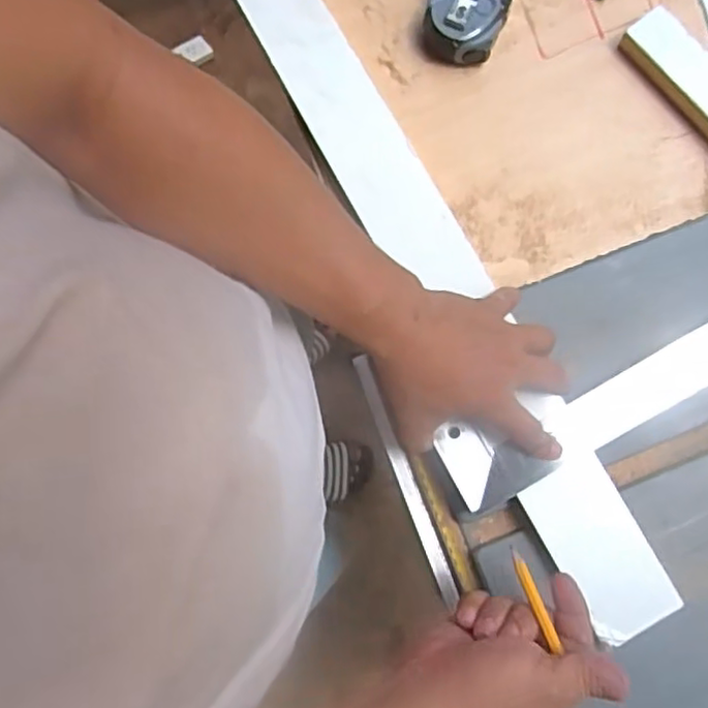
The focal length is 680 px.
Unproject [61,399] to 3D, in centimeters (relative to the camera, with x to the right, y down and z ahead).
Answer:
(-9.3, 1.4, 22.5)

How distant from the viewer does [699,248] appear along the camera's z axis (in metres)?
0.526

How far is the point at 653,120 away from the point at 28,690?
563 mm

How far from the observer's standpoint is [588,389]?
1.649ft

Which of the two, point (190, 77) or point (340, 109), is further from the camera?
point (340, 109)

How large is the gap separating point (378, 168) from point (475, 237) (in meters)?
0.097

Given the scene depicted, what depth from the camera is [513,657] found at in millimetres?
395

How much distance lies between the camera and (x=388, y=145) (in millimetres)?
537

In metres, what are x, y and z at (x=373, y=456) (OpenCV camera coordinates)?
(0.040, 0.195, 1.320)

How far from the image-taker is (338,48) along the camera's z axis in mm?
555

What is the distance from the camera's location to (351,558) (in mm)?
1332

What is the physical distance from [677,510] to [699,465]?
38 mm

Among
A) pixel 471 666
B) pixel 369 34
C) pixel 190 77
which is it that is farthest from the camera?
pixel 369 34

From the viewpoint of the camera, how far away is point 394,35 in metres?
0.566

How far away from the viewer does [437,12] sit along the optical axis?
53.1cm

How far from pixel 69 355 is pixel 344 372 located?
110.2 centimetres

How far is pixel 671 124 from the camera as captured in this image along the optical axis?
54.2 centimetres

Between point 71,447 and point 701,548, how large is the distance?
0.456 metres

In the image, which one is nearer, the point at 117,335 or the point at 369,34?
the point at 117,335

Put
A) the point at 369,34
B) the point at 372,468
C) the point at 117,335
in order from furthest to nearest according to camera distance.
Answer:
1. the point at 372,468
2. the point at 369,34
3. the point at 117,335

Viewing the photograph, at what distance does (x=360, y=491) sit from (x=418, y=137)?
89.1 cm

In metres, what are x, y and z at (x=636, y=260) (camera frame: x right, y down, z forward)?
(0.228, -0.075, 0.529)

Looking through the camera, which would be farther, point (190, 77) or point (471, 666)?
point (471, 666)
